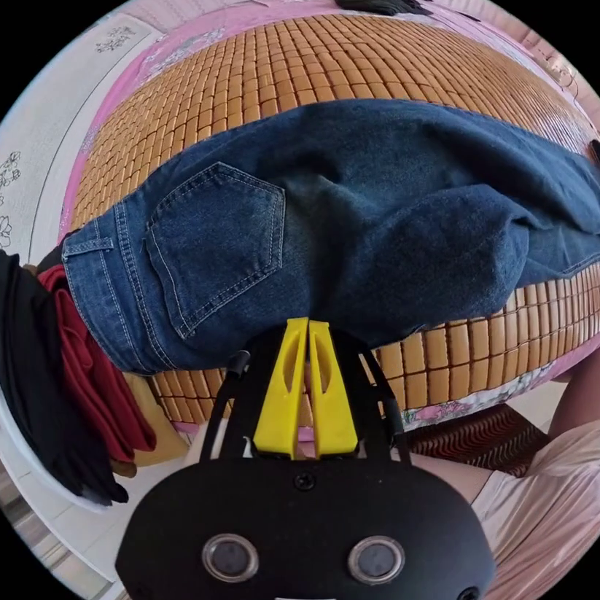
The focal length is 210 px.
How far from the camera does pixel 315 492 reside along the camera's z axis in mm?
38

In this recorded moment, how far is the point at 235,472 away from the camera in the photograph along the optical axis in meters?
0.04

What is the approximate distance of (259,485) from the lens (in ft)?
0.13

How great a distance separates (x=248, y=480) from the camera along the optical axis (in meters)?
0.04

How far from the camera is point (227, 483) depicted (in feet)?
0.13

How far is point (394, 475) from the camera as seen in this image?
0.130 feet

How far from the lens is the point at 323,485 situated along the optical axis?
40 mm

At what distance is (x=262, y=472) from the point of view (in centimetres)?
4.4
